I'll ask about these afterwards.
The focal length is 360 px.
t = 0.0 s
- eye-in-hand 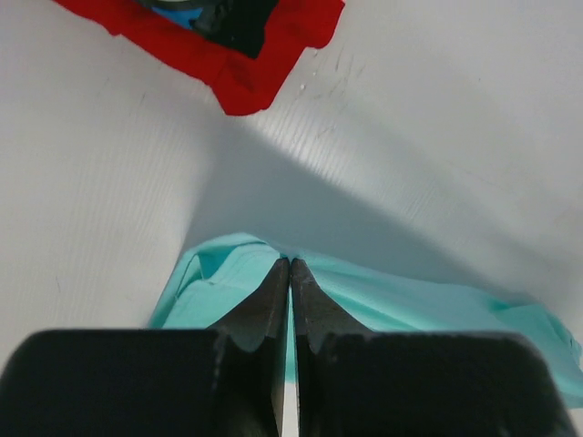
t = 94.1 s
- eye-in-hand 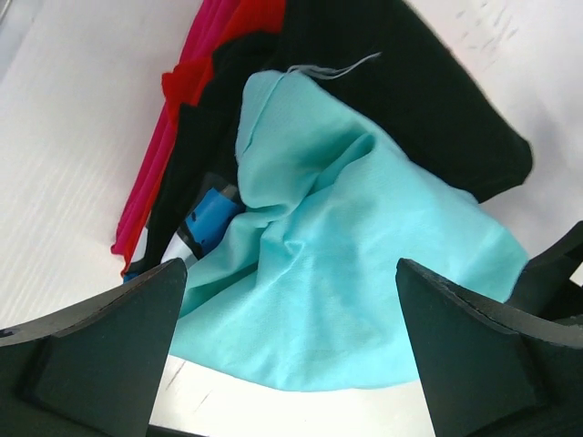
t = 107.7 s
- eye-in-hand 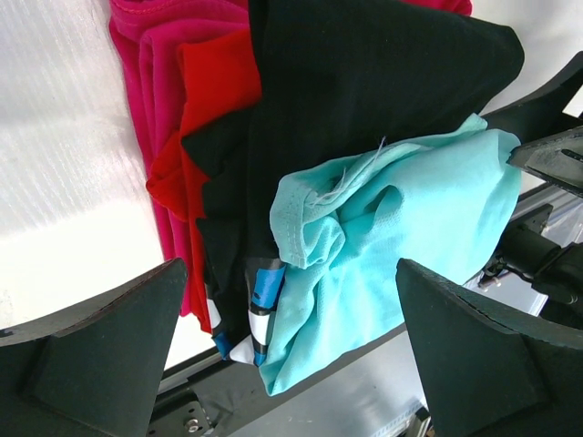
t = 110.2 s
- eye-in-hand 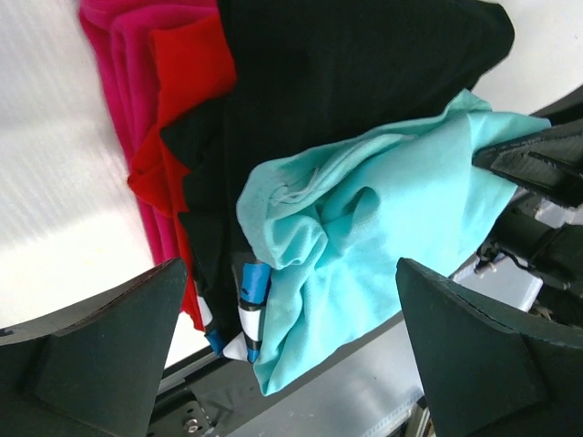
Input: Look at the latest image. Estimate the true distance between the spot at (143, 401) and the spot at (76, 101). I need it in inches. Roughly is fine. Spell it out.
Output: Six inches.
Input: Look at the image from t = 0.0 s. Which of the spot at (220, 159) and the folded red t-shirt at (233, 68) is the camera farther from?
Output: The spot at (220, 159).
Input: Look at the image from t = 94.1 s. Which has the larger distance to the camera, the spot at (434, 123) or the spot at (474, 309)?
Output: The spot at (434, 123).
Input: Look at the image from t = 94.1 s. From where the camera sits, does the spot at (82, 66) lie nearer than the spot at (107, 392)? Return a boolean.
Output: False
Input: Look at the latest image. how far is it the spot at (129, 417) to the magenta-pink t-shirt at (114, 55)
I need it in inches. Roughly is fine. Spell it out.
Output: Six inches.
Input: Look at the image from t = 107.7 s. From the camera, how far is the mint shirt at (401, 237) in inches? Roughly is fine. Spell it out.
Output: Eight inches.
